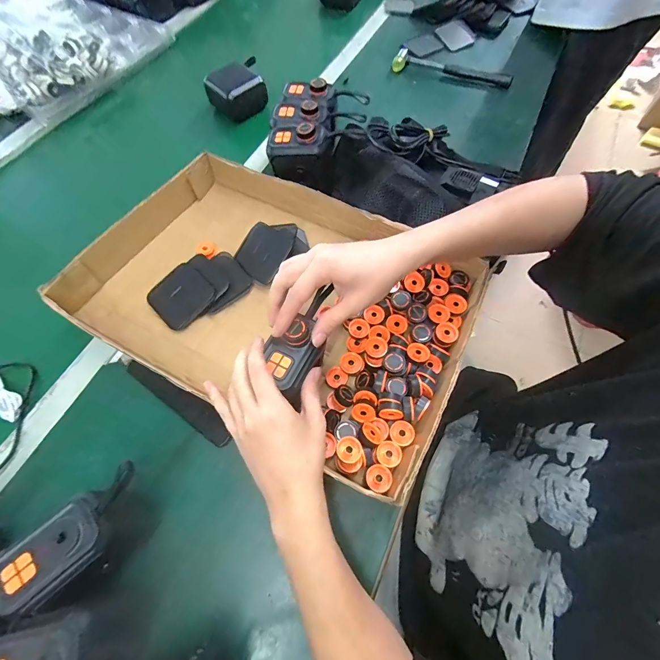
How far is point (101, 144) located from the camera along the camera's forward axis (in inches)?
28.43

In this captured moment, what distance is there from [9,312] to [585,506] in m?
0.74

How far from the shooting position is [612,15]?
3.215ft

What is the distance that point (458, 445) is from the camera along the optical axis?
1.545ft

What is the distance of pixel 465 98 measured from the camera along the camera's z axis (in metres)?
0.66

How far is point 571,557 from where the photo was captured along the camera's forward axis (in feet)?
0.78

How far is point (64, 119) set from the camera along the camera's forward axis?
0.66m

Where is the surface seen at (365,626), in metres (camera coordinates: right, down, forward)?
(0.028, 0.235, 0.262)

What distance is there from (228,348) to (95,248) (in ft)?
0.71

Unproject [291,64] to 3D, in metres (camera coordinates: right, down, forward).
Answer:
(-0.148, -1.013, 1.258)

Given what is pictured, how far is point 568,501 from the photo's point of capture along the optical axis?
0.844 ft

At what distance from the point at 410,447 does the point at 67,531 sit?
0.31 meters

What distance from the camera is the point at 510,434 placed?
1.237 ft

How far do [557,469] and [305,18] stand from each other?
151.7 cm

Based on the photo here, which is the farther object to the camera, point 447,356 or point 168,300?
point 168,300

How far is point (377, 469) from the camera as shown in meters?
0.34

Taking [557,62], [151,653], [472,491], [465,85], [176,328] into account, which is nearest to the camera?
[151,653]

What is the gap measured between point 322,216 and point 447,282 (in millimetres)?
205

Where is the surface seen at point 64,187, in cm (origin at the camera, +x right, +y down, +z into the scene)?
(-58.6, -31.5, 72.8)

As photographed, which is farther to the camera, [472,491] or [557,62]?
[557,62]

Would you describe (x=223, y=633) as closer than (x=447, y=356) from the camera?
Yes

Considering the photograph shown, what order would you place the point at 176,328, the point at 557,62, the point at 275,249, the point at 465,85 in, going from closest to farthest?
the point at 176,328 < the point at 275,249 < the point at 465,85 < the point at 557,62

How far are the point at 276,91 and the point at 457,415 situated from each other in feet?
4.65
